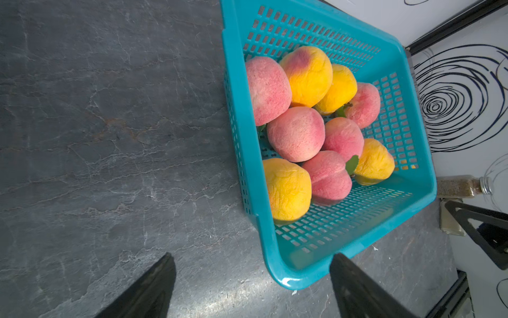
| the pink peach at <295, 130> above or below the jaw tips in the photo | above |
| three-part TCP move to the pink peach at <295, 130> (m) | 0.053 to the right / 0.020 up / 0.149 forward |
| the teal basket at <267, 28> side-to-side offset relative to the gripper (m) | 0.017 to the right |
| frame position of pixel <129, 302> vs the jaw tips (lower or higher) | lower |
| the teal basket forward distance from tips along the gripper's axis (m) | 0.189 |
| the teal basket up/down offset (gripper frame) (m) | 0.123 up |
